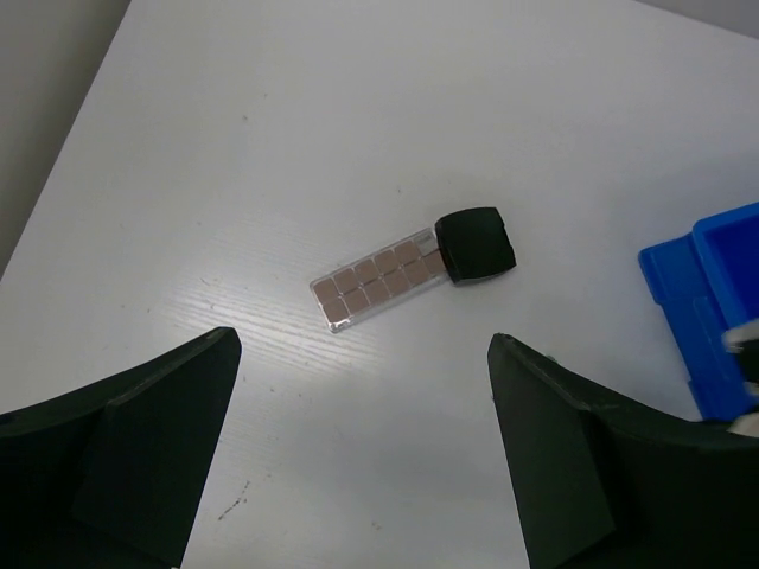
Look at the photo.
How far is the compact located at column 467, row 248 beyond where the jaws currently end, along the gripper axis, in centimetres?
Roughly 21.8 centimetres
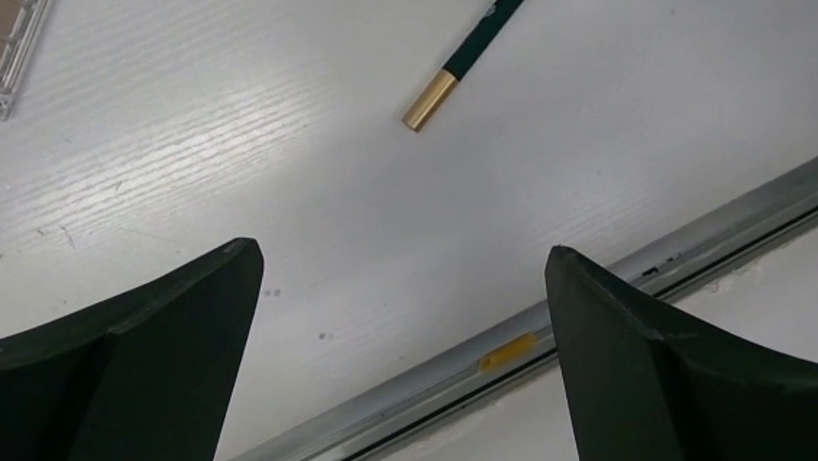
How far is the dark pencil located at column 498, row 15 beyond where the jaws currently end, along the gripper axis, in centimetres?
Roughly 21.4 centimetres
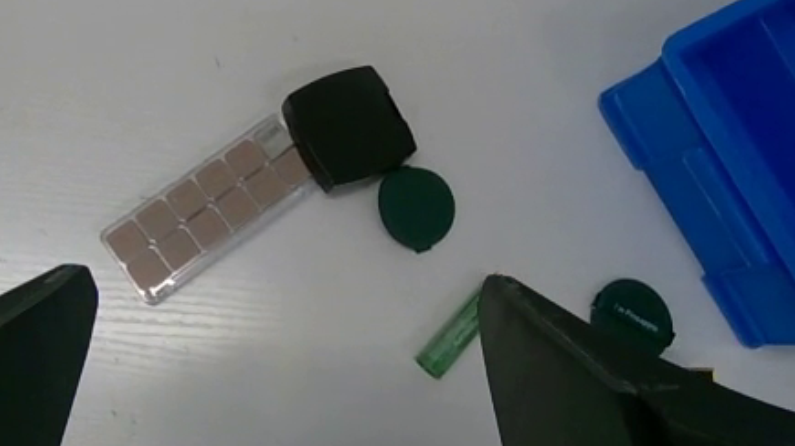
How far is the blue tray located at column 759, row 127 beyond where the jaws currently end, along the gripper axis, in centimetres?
Roughly 25.8 centimetres
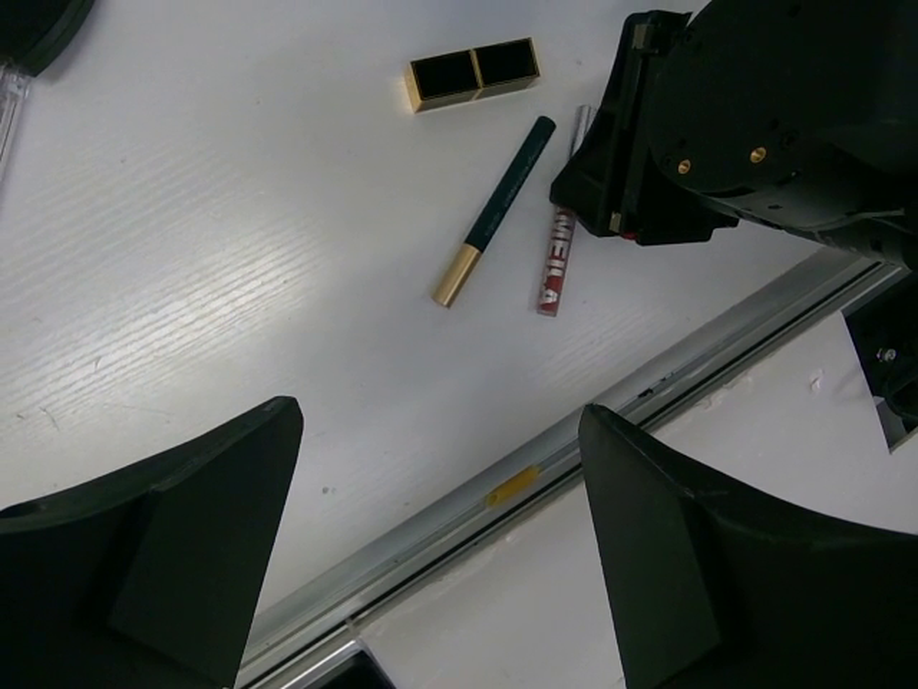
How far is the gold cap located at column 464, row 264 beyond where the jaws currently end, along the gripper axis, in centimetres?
Roughly 17.1 centimetres
